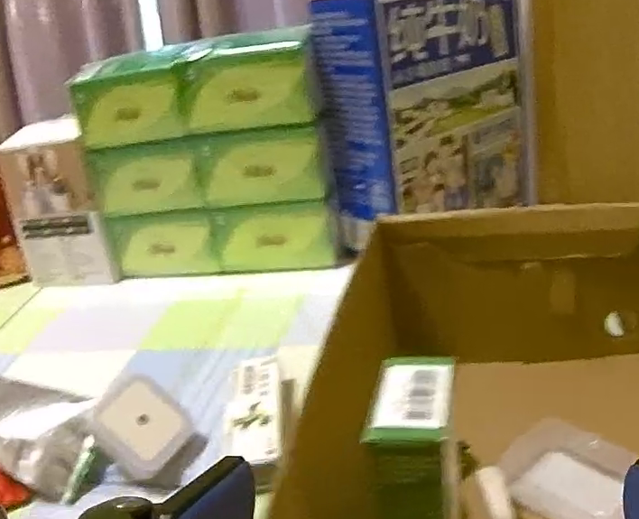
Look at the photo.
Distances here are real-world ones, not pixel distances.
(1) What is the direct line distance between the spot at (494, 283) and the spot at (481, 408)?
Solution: Approximately 89 millimetres.
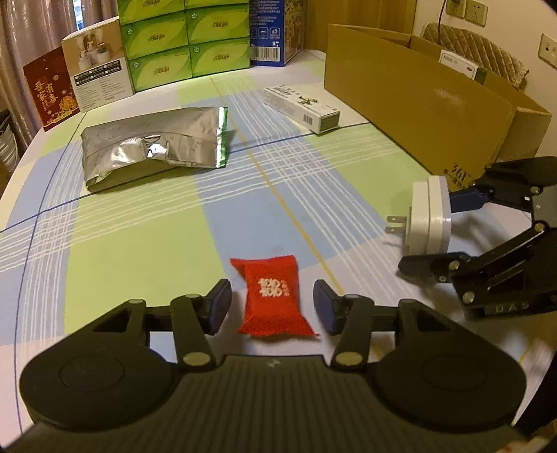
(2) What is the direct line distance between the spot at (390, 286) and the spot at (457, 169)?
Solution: Approximately 157 millimetres.
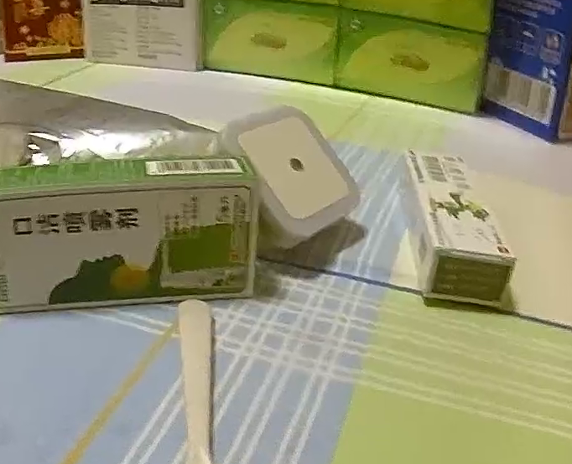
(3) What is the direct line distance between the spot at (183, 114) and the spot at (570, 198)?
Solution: Approximately 287 millimetres.
